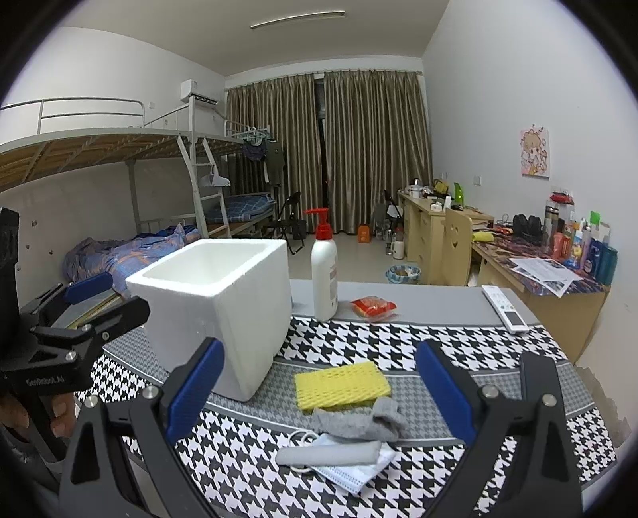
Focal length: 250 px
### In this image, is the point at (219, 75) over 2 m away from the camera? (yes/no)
Yes.

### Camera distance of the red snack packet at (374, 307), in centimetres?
43.3 cm.

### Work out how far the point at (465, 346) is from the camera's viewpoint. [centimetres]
33.7 cm.

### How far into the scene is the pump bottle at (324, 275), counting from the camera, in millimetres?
404 mm.

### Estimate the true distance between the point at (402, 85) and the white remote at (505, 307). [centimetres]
390.0 cm.

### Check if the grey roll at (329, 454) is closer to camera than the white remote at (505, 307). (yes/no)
Yes.

